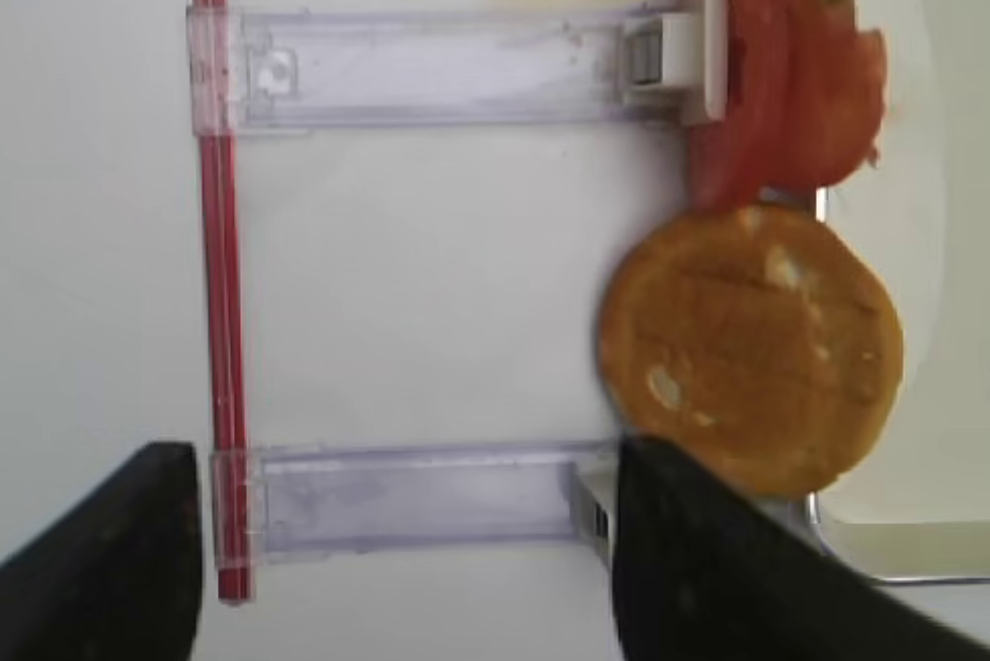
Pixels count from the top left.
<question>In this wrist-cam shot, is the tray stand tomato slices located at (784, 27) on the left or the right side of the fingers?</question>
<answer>right</answer>
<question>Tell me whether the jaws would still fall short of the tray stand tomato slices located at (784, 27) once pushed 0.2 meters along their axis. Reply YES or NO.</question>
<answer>NO</answer>
